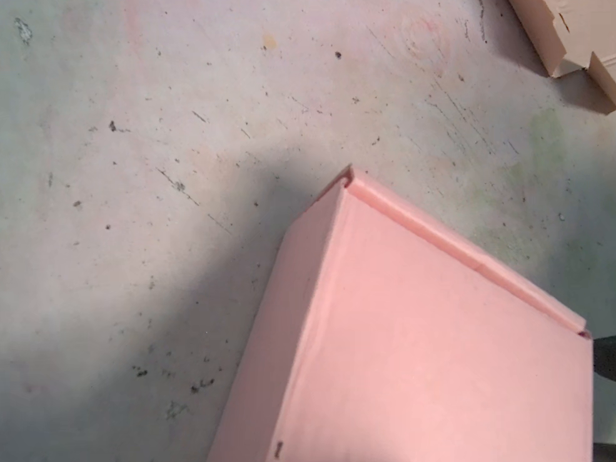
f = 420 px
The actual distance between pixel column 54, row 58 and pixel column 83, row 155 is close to 3.2 cm.
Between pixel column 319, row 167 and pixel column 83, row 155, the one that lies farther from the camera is pixel column 319, row 167.
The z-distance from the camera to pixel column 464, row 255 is 12.7 cm.
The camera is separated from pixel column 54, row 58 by 13.8 cm.
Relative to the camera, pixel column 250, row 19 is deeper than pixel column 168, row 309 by 5.3 cm.
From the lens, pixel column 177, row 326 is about 12.6 cm away.
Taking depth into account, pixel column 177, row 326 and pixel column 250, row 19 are 12.0 cm apart.
